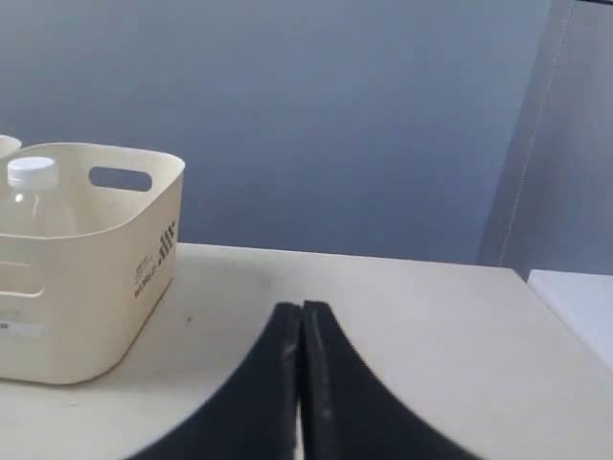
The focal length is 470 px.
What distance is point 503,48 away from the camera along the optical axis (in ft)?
2.545

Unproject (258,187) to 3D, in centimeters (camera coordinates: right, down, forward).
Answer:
(-8.3, -3.9, 83.1)

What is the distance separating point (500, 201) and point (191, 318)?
0.629 m

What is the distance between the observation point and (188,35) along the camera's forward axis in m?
0.725

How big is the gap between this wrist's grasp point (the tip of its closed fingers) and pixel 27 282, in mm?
315

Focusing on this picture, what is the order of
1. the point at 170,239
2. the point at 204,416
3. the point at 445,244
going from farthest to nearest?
the point at 445,244 → the point at 170,239 → the point at 204,416

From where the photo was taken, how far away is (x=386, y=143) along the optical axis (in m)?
0.819

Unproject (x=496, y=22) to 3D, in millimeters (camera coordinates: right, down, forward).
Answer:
(305, -298, 759)

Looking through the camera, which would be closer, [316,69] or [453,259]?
[316,69]

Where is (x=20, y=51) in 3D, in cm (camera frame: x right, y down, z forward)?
(-43.0, -23.9, 71.9)

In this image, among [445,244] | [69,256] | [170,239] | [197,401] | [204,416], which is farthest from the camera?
[445,244]

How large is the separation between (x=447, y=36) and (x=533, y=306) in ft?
1.422

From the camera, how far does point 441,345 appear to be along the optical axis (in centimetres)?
49.9

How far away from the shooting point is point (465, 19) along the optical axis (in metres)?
0.751

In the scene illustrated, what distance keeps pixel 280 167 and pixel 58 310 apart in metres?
0.502

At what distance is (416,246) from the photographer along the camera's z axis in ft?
2.969

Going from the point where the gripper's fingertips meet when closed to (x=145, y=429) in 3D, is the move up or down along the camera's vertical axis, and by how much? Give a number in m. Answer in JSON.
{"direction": "down", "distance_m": 0.137}

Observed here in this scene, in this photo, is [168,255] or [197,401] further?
[168,255]

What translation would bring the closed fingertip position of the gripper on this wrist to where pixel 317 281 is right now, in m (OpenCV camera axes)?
(0.016, 0.058, 0.471)

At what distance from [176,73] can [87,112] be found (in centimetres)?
15.8

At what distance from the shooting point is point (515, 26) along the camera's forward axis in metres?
0.764

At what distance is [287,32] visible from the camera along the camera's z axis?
0.734m

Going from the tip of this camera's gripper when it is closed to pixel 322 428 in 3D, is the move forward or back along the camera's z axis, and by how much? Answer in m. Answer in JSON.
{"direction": "back", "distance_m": 0.053}

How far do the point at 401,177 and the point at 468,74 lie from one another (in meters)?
0.202

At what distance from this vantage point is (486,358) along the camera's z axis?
0.487 m

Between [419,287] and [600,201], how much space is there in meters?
0.372
